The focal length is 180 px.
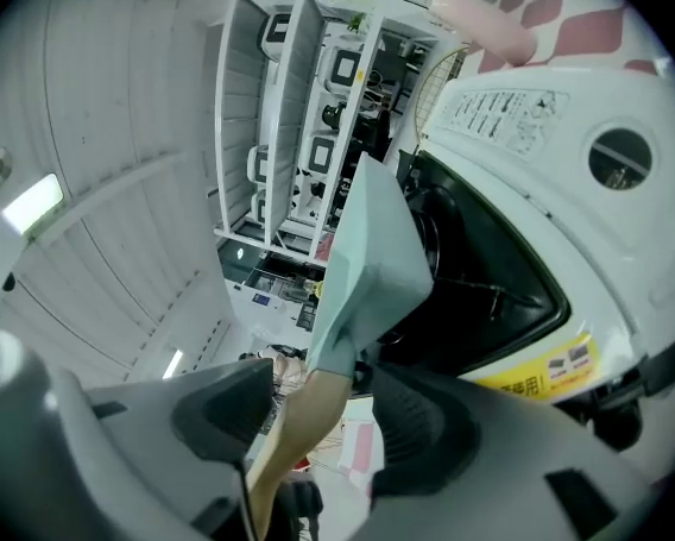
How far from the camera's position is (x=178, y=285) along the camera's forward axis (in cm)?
219.6

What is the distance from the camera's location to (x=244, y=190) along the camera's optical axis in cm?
155.4

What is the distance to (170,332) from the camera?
6.391 feet

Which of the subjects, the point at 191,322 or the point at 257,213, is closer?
the point at 257,213

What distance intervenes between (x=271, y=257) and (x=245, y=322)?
2.414m

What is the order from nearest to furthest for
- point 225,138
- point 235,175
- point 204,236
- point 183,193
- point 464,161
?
point 464,161 → point 225,138 → point 235,175 → point 183,193 → point 204,236

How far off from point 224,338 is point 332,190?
4.633 metres

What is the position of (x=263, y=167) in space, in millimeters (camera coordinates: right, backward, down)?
(-546, -1184, -786)

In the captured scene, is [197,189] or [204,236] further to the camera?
[204,236]

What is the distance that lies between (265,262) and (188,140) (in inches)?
182.37

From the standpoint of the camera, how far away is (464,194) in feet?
0.352

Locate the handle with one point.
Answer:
[301,427]

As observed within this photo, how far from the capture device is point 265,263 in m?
5.772

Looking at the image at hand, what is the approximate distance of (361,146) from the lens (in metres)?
1.505

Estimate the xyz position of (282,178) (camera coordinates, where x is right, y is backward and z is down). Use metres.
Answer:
(-0.446, -1.355, -0.761)

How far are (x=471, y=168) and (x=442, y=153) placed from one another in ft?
0.181

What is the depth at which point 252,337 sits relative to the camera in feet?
13.634

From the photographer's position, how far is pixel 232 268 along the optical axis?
535.5 centimetres
